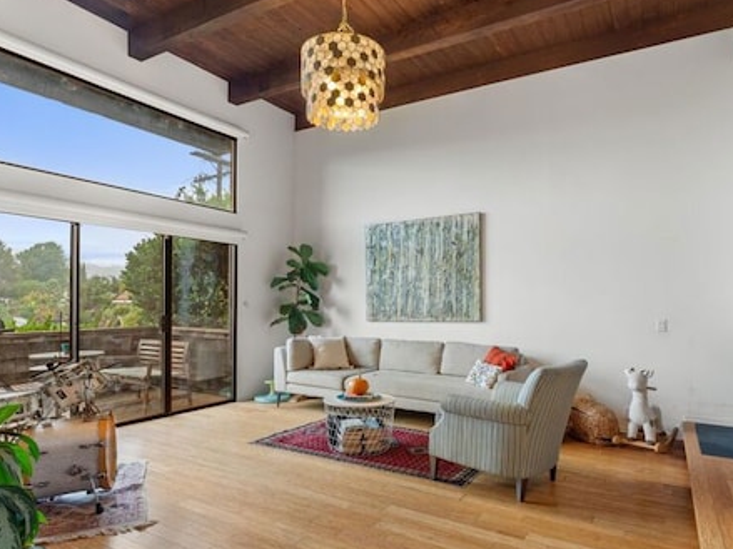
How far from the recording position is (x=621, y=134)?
4.66 metres

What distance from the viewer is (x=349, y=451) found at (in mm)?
3839

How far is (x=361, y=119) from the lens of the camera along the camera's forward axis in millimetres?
3013

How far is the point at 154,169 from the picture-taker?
5333mm

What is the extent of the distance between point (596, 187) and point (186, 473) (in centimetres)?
457

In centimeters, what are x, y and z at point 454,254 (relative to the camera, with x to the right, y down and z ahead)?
(106, -22, 550)

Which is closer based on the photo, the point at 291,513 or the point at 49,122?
the point at 291,513

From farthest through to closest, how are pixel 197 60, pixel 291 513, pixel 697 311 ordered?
pixel 197 60
pixel 697 311
pixel 291 513

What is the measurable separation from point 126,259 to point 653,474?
518 cm

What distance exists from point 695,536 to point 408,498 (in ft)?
5.35

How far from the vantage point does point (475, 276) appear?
17.5ft

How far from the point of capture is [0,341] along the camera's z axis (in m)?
4.09

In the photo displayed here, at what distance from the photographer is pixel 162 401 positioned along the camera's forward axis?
520 cm

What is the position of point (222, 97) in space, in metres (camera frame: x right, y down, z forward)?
(-1.74, -2.15, 6.02)

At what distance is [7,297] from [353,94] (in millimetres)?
3444

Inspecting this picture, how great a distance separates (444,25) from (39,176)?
12.7ft

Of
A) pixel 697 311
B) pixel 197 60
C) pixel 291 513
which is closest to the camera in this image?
pixel 291 513

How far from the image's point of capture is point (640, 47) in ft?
15.2

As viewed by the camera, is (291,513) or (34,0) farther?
(34,0)

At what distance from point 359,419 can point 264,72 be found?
4.20 m

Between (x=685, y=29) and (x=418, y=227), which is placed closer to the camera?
(x=685, y=29)

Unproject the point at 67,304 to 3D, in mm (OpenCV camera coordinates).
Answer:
(-2768, 297, 4521)

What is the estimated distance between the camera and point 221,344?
19.5 ft
